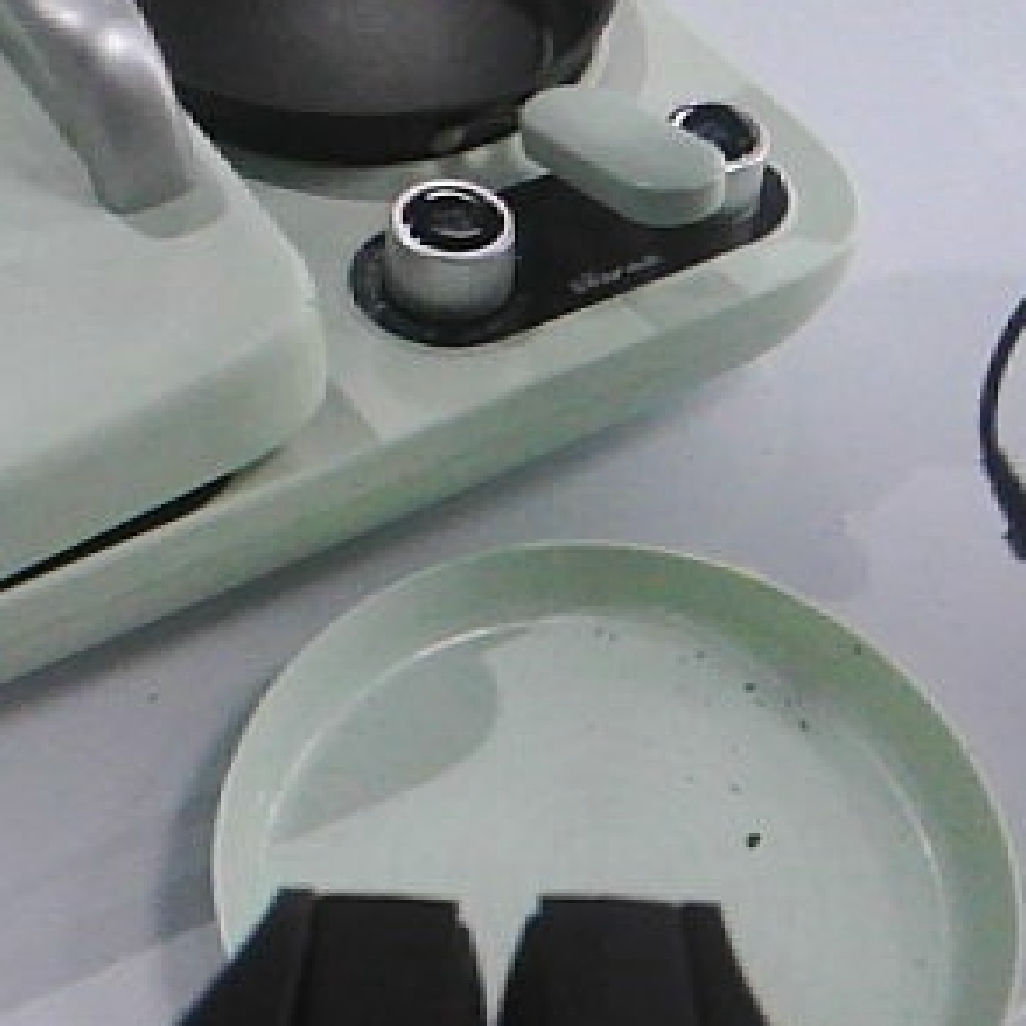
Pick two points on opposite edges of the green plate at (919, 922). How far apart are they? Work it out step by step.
True size: about 18.5 cm
Opposite edges: (266, 686), (1019, 951)
Apparent size = sqrt((1019 - 266)^2 + (951 - 686)^2) = 798 px
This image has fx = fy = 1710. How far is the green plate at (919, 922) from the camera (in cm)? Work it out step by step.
Depth = focal length * true size / apparent size = 1710 * 18.5 / 798 = 39.6 cm
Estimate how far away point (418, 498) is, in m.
0.443
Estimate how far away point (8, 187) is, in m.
0.385
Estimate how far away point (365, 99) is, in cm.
50.3
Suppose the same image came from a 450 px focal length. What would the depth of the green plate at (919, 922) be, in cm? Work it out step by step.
Depth = focal length * true size / apparent size = 450 * 18.5 / 798 = 10.4 cm
